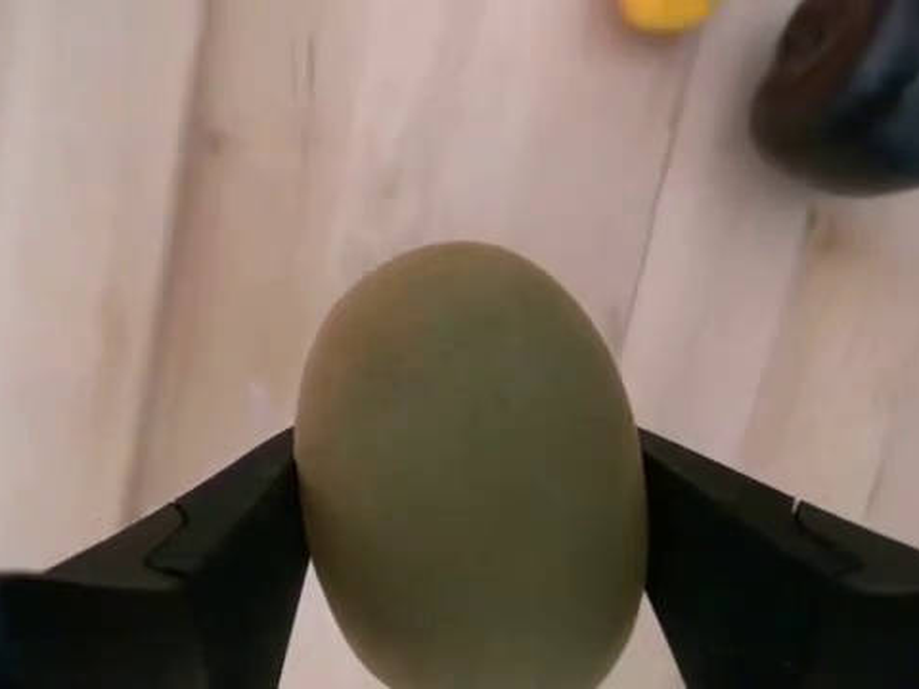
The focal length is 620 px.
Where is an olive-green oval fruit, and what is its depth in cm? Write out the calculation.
Location: (470, 469)
Edge pixels: (297, 465), (642, 465)
Apparent size = 642 − 297 = 345 px
Real size ≈ 4.8 cm
Distance from the camera = focal length × real size / apparent size = 620 × 4.8 / 345 = 8.6 cm
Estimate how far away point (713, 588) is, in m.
0.08
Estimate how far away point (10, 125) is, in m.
0.17
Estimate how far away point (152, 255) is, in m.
0.18
